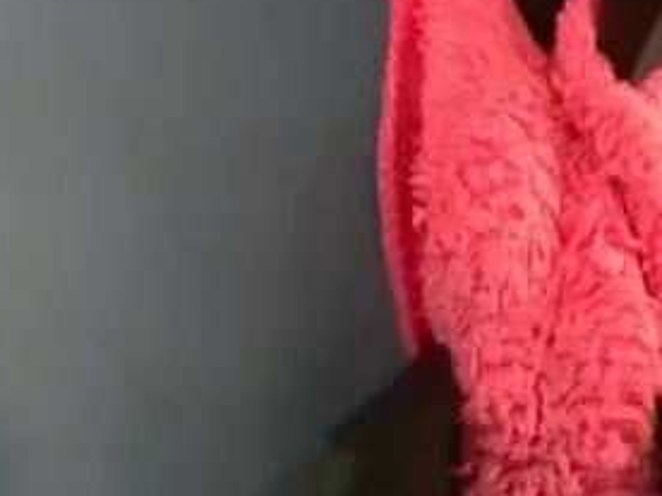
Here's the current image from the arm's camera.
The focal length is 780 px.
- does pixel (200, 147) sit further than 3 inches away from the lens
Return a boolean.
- True
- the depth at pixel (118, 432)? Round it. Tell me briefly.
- Approximately 4 inches.
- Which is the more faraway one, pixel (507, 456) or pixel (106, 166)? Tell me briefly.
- The more distant is pixel (106, 166).
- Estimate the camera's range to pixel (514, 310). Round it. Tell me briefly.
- That's 4 inches.
